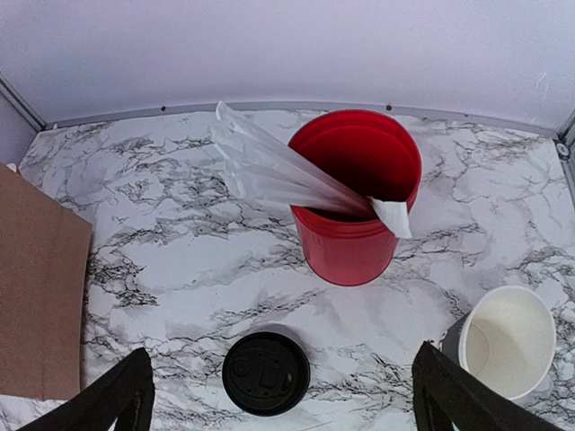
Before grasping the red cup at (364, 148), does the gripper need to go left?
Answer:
No.
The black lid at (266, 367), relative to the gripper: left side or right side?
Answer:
Left.
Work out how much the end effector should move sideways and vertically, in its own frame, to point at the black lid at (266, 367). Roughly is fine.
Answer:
0.01 m to the left, then 0.17 m down.
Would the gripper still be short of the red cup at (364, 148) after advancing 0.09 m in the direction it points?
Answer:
Yes.
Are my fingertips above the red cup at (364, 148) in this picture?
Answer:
No.
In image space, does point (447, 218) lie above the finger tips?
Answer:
Yes.
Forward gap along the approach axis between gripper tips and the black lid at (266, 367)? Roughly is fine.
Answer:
Approximately 0.12 m.
